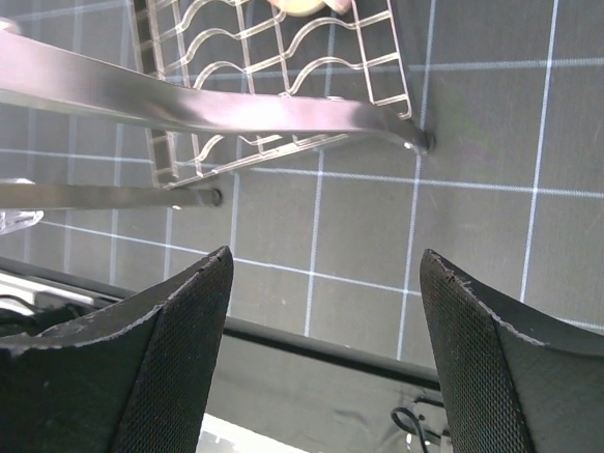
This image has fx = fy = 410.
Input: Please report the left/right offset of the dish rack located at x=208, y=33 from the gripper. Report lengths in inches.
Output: 5.9in to the left
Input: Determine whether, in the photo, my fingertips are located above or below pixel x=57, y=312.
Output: above
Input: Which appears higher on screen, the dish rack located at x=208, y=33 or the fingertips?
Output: the dish rack located at x=208, y=33
